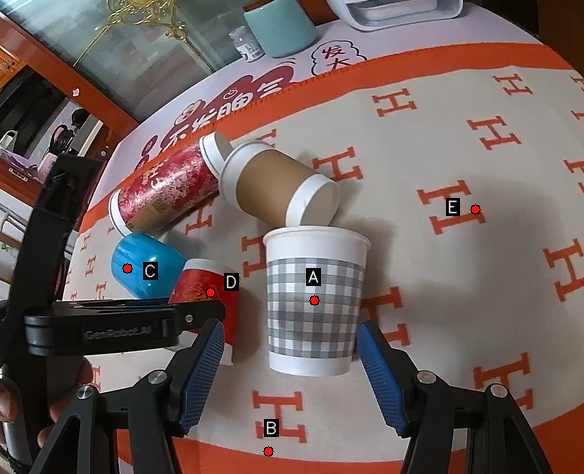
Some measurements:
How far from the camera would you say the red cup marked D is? approx. 203 mm
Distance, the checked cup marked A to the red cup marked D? approx. 99 mm
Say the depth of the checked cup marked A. approx. 144 mm
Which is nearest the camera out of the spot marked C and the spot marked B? the spot marked B
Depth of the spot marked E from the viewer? approx. 178 mm
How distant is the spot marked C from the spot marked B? approx. 235 mm
